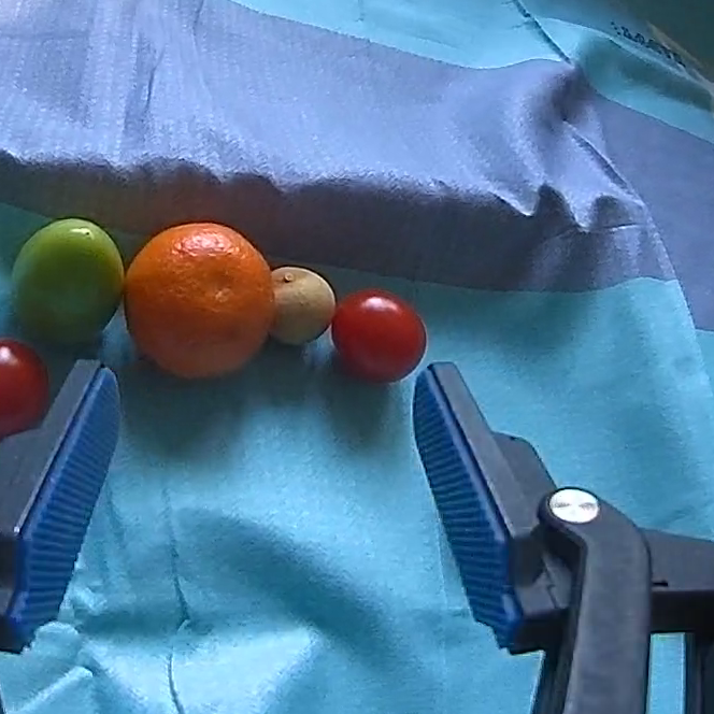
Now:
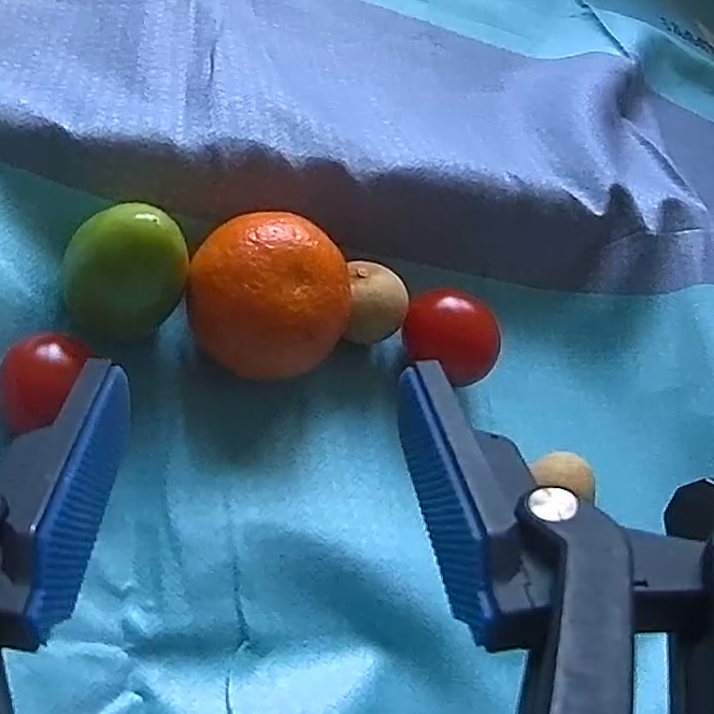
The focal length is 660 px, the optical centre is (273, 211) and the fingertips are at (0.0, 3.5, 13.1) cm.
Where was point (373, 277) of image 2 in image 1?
[298, 281]
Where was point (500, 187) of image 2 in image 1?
[425, 193]
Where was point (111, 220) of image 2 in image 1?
[51, 235]
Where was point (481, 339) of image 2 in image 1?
[407, 337]
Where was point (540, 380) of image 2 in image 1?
[474, 375]
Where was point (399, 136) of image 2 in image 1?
[326, 150]
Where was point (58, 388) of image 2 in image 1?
[14, 390]
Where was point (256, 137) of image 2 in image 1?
[186, 156]
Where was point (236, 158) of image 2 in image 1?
[167, 176]
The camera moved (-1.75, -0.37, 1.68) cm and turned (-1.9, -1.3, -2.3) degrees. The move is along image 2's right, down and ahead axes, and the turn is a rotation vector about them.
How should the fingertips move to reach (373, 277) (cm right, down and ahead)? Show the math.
In image 1: (298, 281)
Lens distortion: small
Without the rotation = (298, 281) rotated by (1.9, 1.3, 2.3) degrees = (311, 260)
Parallax in x = 311 - 373 = -62 px
Pixels from centre = 311 - 273 = 38 px
Depth = (focal length * move right - pixels from centre * move ahead) / parallax = (660 * (-1.75) - 38 * 1.68) / (-62) = (-1155 - 63.84) / (-62) = -1218.84 / (-62) = 19.7 cm
Right of the camera = (x - centre x) * depth / focal length = (373 - 273) * 19.7 / 660 = 3.0 cm
Down from the camera = (y - centre y) * depth / focal length = (277 - 211) * 19.7 / 660 = 2.0 cm
Offset = (right, down, depth) - fingertips = (3.0, 2.0, 19.7) - (0.0, 3.5, 13.1) = (3.0, -1.5, 6.6) cm
Between the fingers? no
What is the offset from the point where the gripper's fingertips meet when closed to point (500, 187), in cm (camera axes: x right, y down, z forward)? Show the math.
In image 1: (425, 193)
Lens distortion: too large to triangulate
Estimated depth ~ 21.9 cm
Right of the camera ~ 7.8 cm
Down from the camera ~ -0.8 cm
Offset = (right, down, depth) - fingertips = (7.8, -0.8, 21.9) - (0.0, 3.5, 13.1) = (7.8, -4.3, 8.8) cm
Between the fingers? no
